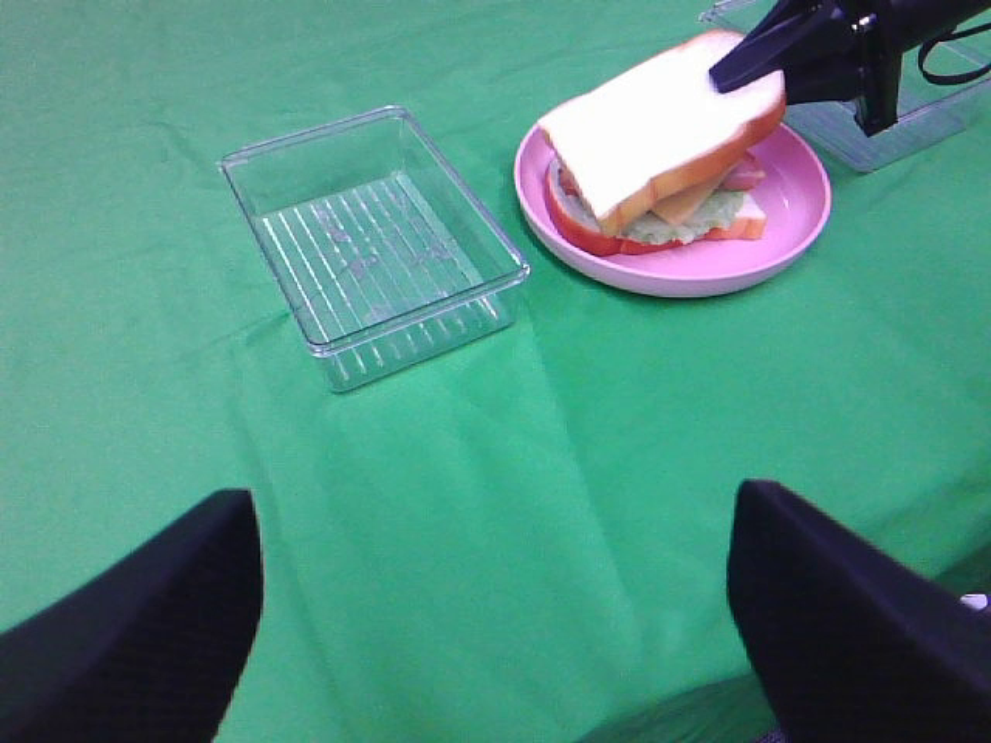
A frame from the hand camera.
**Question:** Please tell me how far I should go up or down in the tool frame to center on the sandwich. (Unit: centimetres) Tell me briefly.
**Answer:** Roughly 0.4 centimeters up.

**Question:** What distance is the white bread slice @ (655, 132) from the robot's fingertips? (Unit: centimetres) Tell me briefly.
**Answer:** About 39.3 centimeters straight-line.

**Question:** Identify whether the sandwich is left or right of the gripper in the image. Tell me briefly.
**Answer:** Looks like right.

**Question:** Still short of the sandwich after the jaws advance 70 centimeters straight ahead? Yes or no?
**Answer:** No

